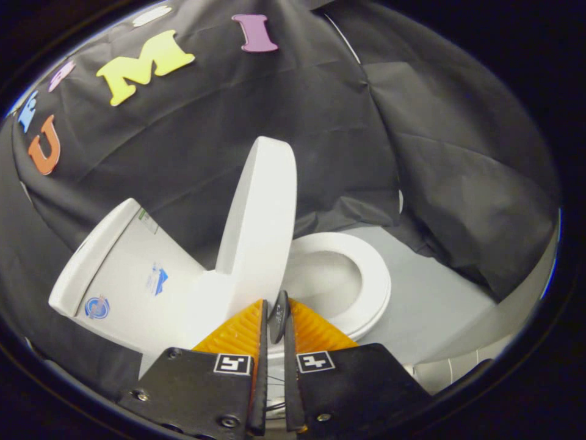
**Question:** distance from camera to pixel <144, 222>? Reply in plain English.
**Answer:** I'd say 38.9 centimeters.

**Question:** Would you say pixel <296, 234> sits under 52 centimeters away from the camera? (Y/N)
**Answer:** N.

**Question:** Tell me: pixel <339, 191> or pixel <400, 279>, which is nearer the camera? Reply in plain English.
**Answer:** Pixel <400, 279> is closer to the camera.

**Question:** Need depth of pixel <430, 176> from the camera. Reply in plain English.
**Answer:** The camera is 60.4 centimeters from pixel <430, 176>.

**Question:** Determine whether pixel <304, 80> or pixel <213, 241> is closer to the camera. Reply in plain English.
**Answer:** Pixel <304, 80> is nearer.

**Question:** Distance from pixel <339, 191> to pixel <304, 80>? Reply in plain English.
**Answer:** It's about 68.1 centimeters.

